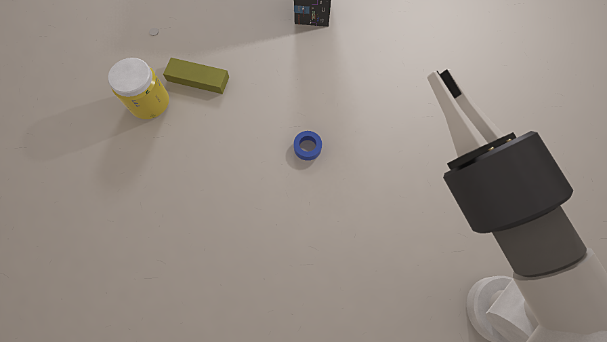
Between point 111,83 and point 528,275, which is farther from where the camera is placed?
point 111,83

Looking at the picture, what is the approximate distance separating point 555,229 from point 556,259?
22 mm

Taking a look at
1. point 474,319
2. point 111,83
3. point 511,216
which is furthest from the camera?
point 111,83

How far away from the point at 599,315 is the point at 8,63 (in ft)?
3.332

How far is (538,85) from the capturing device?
737 millimetres

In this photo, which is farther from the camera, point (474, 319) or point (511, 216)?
point (474, 319)

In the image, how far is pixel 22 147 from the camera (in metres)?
0.691

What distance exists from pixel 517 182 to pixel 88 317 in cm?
64.2

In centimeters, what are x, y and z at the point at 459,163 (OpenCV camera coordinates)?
(12.0, -0.6, 27.9)

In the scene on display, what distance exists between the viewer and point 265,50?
767mm

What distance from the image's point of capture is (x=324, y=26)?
2.583 feet

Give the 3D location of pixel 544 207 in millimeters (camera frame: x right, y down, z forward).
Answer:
(171, 26, 258)

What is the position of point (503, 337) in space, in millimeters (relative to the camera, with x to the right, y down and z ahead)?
(300, 250, 546)

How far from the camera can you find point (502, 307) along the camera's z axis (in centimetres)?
49.2

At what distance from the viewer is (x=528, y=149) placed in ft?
0.873

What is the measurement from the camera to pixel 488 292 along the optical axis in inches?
22.37

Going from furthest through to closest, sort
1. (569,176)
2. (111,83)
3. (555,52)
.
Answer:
(555,52), (569,176), (111,83)

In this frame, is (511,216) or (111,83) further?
(111,83)

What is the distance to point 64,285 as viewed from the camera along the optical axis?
1.985 feet

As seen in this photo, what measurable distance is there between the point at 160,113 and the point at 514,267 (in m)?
0.639

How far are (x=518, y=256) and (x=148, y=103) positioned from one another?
24.40 inches

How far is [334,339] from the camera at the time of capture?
1.893ft

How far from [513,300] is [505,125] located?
35.6cm
